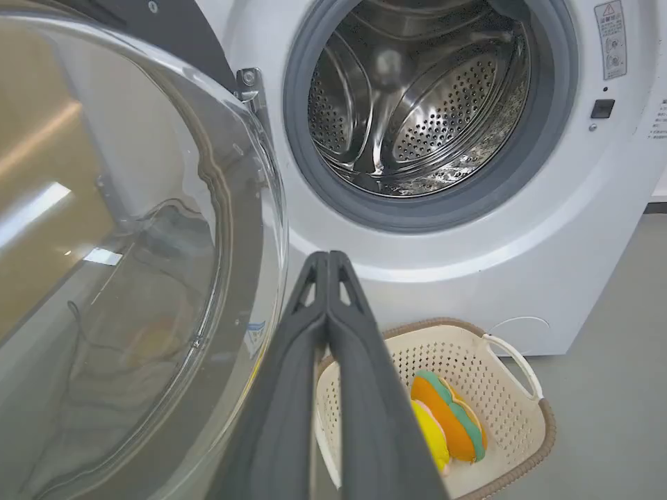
The estimated depth of the point at (x=595, y=197) from the camera is forty-three centimetres.
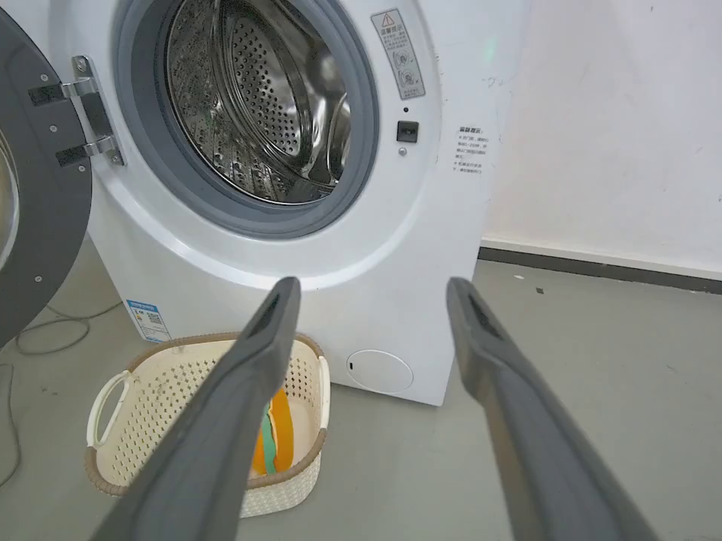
The estimated depth of the point at (x=13, y=285) from the camera is forty-four centimetres.
